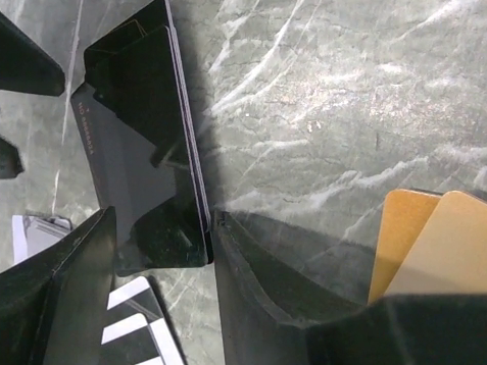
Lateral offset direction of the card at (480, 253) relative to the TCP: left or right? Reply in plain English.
Measured against the claw, the card at (480, 253) lies right.

